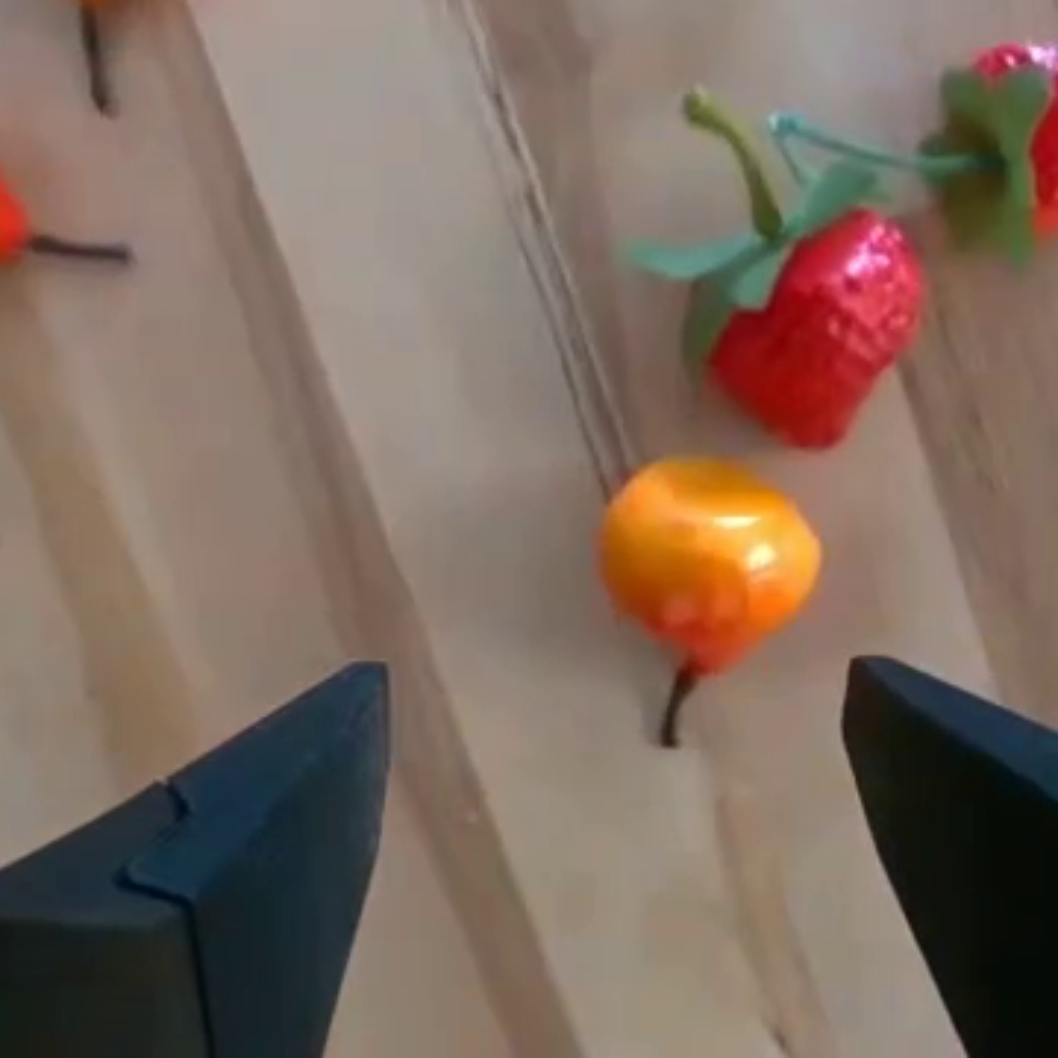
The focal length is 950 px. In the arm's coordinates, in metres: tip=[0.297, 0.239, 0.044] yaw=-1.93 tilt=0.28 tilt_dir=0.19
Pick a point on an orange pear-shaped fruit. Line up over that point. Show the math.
Orange pear-shaped fruit: pixel (706, 545)
Spot straight below the gripper: (647, 639)
Error right in the image: about 0.008 m
Error up in the image: about 0.014 m
Image right, in the arm's axes = (cos(yaw), sin(yaw)) = (cos(-1.93), sin(-1.93)) = (-0.352, -0.936)
Image up, in the arm's axes = (-sin(yaw), cos(yaw)) = (0.936, -0.352)
Move = error right * image right + error up * image up = 0.008 * (-0.352, -0.936) + 0.014 * (0.936, -0.352) = (0.010, -0.012) m
Target = tip + move = (0.297, 0.239) + (0.010, -0.012) = (0.307, 0.227) m
Distance to move = sqrt(0.010^2 + (-0.012)^2) = 0.016 m
Already lined up (within 0.02 m)? 0.016 < 0.02, so yes
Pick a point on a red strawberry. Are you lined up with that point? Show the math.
Red strawberry: pixel (809, 289)
Spot straight below the gripper: (647, 639)
Error right in the image: about 0.021 m
Error up in the image: about 0.047 m
Image right, in the arm's axes = (cos(yaw), sin(yaw)) = (cos(-1.93), sin(-1.93)) = (-0.352, -0.936)
Image up, in the arm's axes = (-sin(yaw), cos(yaw)) = (0.936, -0.352)
Move = error right * image right + error up * image up = 0.021 * (-0.352, -0.936) + 0.047 * (0.936, -0.352) = (0.037, -0.036) m
Target = tip + move = (0.297, 0.239) + (0.037, -0.036) = (0.334, 0.203) m
Distance to move = sqrt(0.037^2 + (-0.036)^2) = 0.052 m
Lined up (within 0.02 m)? 0.052 >= 0.02, so no
